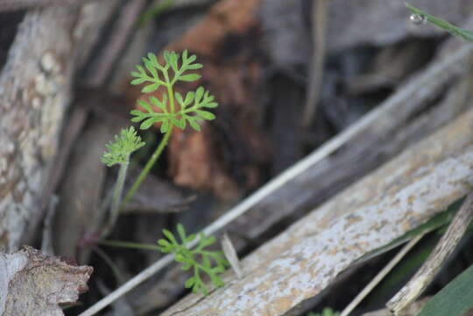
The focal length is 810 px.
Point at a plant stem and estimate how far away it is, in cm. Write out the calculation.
Position in the image: (147, 168)
Edge pixels: (121, 209), (172, 125)
Apparent span = √((172 − 121)² + (209 − 125)²) = 98 px
Physical span ≈ 2.4 cm
Distance = focal length × physical span / apparent span = 810 × 2.4 / 98 = 19.8 cm
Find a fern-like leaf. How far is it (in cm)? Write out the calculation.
Position in the image: (193, 256)
Edge pixels: (164, 229), (222, 285)
Apparent span = √((222 − 164)² + (285 − 229)²) = 81 px
Physical span ≈ 2.0 cm
Distance = focal length × physical span / apparent span = 810 × 2.0 / 81 = 20.0 cm
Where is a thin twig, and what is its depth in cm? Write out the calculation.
Position in the image: (49, 227)
Edge pixels: (45, 254), (53, 195)
Apparent span = √((53 − 45)² + (254 − 195)²) = 60 px
Physical span ≈ 1.6 cm
Distance = focal length × physical span / apparent span = 810 × 1.6 / 60 = 21.6 cm
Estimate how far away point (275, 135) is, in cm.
27.6
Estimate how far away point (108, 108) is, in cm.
24.2
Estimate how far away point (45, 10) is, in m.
0.221
